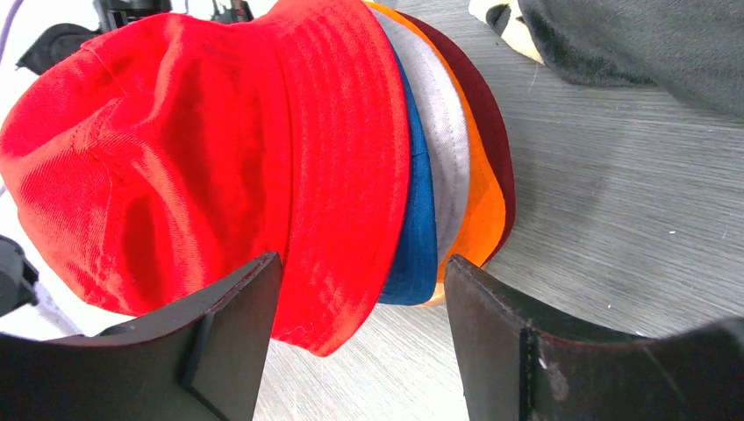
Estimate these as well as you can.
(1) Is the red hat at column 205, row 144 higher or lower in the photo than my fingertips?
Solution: Higher
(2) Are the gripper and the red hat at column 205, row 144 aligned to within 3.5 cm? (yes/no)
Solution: No
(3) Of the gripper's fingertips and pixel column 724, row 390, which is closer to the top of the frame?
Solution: The gripper's fingertips
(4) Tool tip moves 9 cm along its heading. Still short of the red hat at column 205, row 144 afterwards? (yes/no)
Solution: No
